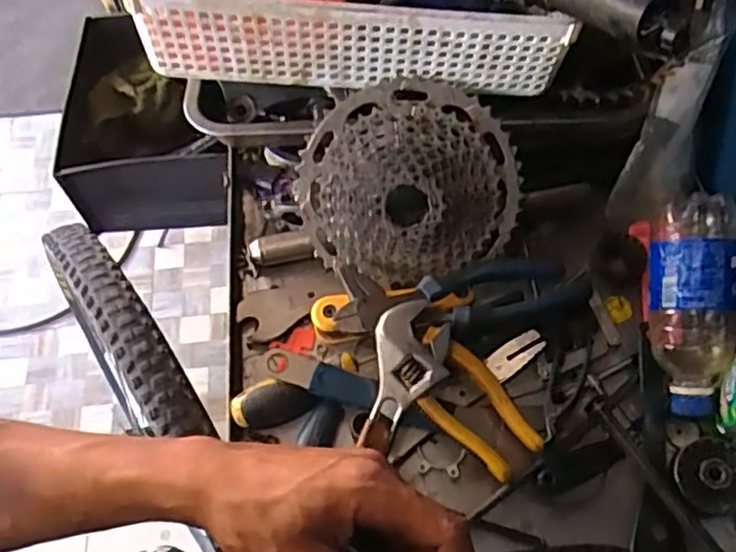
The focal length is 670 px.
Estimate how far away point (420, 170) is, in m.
0.51
